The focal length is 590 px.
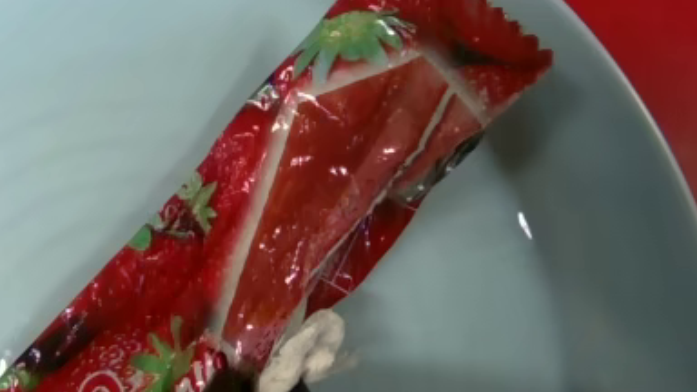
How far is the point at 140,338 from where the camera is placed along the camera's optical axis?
8.0 cm

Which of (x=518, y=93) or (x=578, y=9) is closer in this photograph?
(x=518, y=93)

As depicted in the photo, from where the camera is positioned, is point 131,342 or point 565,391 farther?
point 565,391

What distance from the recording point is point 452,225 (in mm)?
112

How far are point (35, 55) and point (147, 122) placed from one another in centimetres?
2.4

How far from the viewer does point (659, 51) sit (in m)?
0.14

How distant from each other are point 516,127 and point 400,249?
29 mm

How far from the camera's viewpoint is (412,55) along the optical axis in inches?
3.57

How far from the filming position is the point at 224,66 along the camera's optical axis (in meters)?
0.11

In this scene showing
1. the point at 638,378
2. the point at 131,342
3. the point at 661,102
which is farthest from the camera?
the point at 661,102

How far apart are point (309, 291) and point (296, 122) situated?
0.081ft

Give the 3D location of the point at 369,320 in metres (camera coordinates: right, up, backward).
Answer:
(0.003, -0.023, -0.110)

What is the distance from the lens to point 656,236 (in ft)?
0.33

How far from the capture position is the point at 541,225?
0.356 feet

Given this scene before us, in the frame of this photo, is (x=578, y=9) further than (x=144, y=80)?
Yes

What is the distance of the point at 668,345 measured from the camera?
0.10 m

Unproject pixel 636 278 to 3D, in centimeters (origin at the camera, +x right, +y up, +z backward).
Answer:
(4.6, -1.3, -10.2)

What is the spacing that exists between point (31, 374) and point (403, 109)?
6.6 centimetres

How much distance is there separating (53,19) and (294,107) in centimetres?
5.1

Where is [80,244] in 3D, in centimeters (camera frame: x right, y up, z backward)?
(-4.9, -0.9, -10.1)

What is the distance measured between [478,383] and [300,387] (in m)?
0.04

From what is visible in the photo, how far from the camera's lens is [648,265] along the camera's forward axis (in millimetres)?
101

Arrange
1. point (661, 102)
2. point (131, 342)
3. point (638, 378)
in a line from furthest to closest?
point (661, 102), point (638, 378), point (131, 342)
